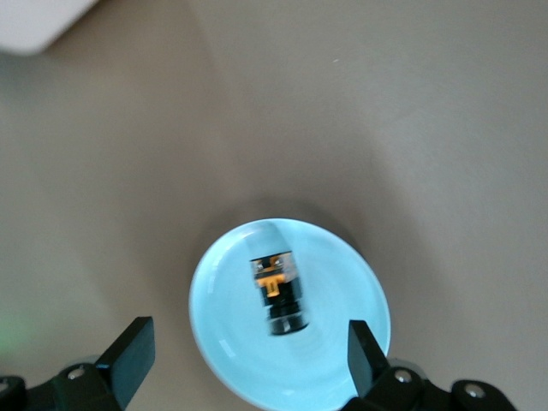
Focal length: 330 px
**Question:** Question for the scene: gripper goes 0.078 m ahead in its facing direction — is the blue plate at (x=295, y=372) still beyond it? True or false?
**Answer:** true

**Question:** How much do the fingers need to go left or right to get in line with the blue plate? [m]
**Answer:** 0.031 m right, more or less.

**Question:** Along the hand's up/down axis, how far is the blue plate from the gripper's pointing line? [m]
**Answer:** A correction of 0.114 m down.

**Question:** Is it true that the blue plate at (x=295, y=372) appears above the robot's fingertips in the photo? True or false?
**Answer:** False.

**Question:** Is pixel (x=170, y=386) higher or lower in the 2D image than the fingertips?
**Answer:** In the 2D image, pixel (x=170, y=386) appears lower than the fingertips.

